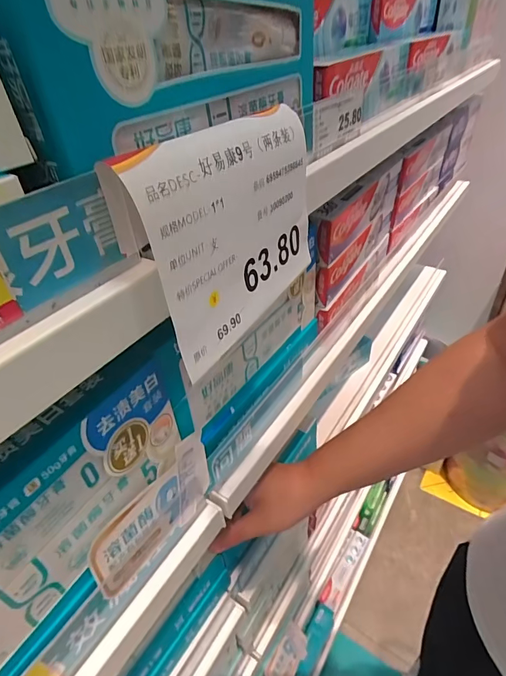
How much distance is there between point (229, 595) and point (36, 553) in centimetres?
33.5

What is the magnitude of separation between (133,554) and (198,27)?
1.028ft

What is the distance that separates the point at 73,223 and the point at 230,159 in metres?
0.084

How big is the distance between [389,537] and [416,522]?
10.5 cm

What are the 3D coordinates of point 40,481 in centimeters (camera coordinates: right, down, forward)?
(-10.7, 7.2, 20.0)

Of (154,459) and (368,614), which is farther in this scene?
(368,614)

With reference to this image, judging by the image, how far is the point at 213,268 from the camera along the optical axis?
0.670 ft

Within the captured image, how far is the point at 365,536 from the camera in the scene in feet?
3.549

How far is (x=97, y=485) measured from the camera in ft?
0.782

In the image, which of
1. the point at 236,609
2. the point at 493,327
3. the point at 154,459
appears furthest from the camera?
the point at 236,609

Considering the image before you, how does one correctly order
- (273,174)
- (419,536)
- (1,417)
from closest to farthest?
1. (1,417)
2. (273,174)
3. (419,536)

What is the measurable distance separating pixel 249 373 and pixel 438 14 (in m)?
0.638

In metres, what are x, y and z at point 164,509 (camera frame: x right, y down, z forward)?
(-0.064, 0.124, 0.286)

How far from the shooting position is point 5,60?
0.149m

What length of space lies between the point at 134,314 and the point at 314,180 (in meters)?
0.178

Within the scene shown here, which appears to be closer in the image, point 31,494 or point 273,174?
point 31,494

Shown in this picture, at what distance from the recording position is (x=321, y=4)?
1.209 feet

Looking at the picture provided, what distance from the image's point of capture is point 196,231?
0.615ft

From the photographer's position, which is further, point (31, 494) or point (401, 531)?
point (401, 531)

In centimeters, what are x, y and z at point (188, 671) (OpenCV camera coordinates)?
(-6.9, 35.6, 42.5)

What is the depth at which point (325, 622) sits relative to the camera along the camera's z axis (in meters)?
0.940

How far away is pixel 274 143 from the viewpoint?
22.5 centimetres

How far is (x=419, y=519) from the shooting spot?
1.341 meters
